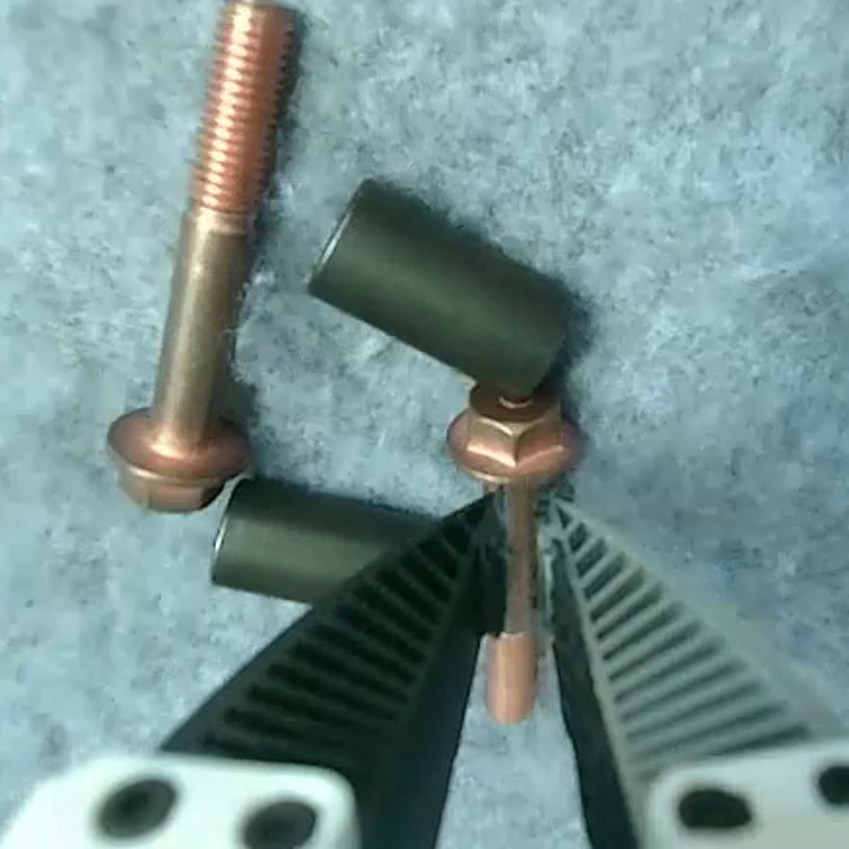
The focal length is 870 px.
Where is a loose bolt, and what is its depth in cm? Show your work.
Position in the image: (201, 286)
Edges: (161, 510), (292, 11)
Size in pixels = √((292 - 161)² + (510 - 11)²) = 516 px
Physical size ≈ 7.5 cm
Distance from the camera = focal length × physical size / size in pixels = 870 × 7.5 / 516 = 12.6 cm
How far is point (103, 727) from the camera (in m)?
0.180
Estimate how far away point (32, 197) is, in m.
0.126
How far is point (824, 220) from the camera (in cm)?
12.6
